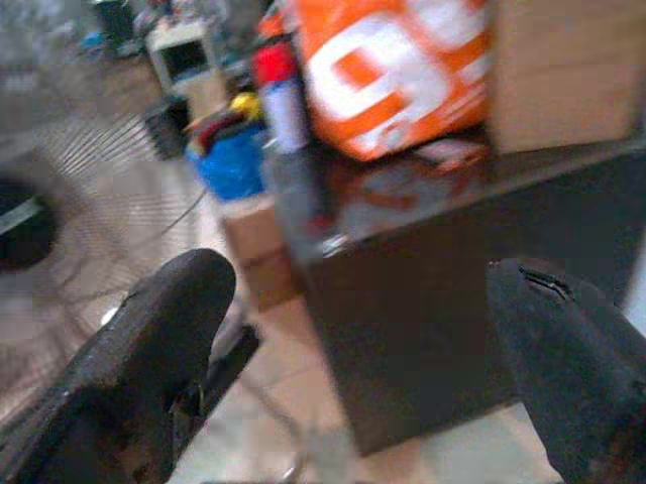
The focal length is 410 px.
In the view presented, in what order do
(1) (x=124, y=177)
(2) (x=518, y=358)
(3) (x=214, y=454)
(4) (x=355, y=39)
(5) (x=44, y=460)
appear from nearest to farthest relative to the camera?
(5) (x=44, y=460), (2) (x=518, y=358), (1) (x=124, y=177), (4) (x=355, y=39), (3) (x=214, y=454)

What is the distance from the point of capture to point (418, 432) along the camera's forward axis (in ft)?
2.58

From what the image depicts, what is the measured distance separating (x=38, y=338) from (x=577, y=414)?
1.583ft

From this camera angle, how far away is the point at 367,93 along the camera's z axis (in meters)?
0.58

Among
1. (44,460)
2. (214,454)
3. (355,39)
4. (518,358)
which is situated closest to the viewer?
(44,460)

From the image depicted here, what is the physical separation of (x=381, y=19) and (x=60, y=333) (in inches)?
21.12

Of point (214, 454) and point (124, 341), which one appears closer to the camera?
point (124, 341)

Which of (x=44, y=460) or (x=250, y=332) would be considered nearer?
(x=44, y=460)

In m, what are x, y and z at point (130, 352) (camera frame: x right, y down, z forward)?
(-0.031, 0.018, 0.065)

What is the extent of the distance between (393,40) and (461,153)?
0.18m

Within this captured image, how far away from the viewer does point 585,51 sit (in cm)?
49.0

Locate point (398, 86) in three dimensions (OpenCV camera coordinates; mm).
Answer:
(101, -219, 575)

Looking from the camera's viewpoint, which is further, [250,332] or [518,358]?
[250,332]

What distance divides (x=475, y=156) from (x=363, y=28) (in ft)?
0.75

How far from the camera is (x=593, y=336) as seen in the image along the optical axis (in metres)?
0.07

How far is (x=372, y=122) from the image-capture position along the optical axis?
59.4 centimetres

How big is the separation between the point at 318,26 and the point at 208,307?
560 millimetres

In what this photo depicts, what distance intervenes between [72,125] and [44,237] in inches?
4.54

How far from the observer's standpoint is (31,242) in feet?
1.19

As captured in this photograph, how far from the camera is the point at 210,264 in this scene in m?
0.10

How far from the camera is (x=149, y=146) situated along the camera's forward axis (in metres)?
0.47

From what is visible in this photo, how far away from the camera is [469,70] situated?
585 mm

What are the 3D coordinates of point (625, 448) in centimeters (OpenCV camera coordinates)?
(4.7, 3.3, 6.4)
